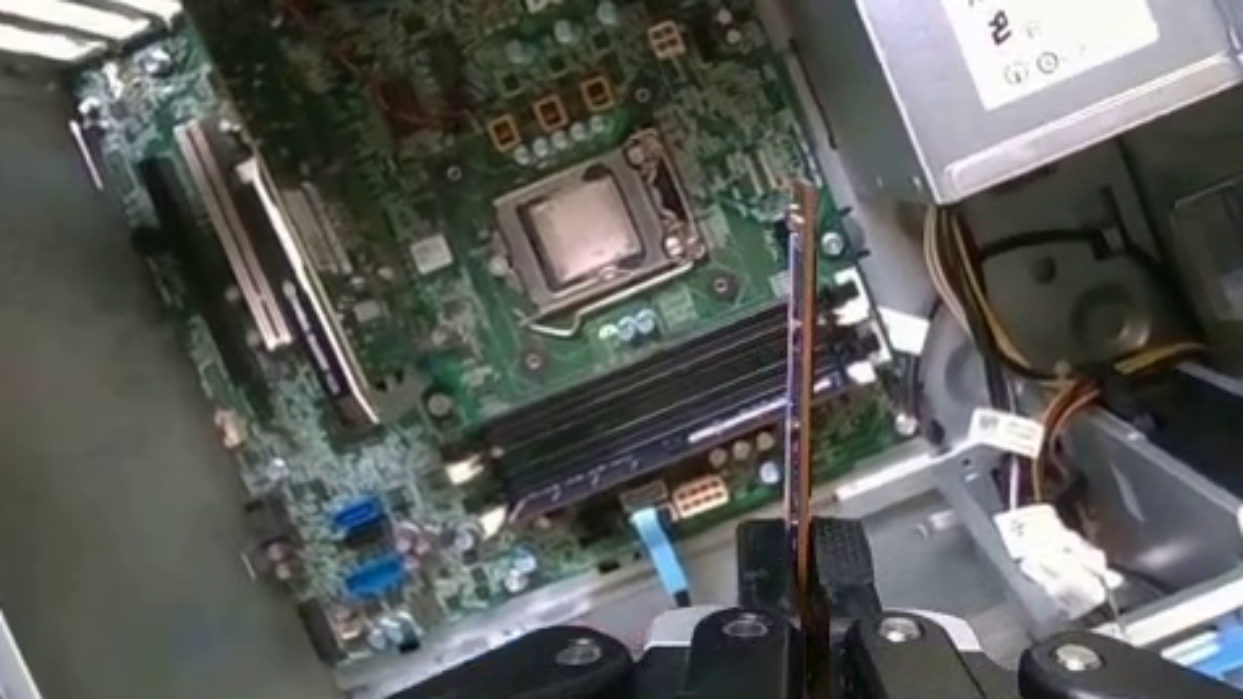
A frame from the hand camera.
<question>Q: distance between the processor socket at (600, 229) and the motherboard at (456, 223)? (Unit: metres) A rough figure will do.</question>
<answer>0.05 metres</answer>
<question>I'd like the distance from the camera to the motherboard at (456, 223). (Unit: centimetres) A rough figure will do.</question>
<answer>38 centimetres</answer>
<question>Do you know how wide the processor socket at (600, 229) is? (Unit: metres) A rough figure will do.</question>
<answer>0.07 metres</answer>
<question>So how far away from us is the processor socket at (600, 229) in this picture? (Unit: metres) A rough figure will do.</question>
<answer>0.38 metres</answer>
